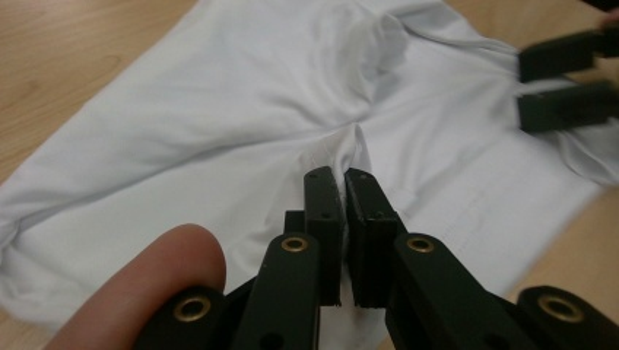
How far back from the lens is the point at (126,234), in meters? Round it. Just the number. 0.13
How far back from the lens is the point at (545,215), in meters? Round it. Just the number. 0.16
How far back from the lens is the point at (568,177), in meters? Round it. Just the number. 0.17
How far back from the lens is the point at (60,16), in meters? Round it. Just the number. 0.19
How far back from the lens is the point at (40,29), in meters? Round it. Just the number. 0.19
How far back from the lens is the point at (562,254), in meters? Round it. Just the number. 0.15
